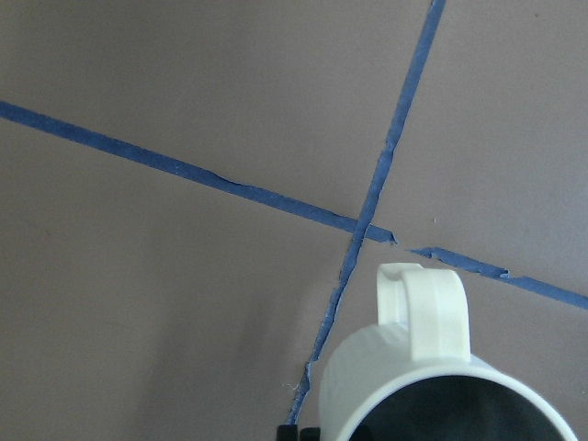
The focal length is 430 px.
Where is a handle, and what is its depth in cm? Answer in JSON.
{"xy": [421, 298], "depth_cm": 13.9}
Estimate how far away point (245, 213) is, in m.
0.292
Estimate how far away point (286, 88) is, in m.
0.285
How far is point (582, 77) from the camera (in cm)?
31.5
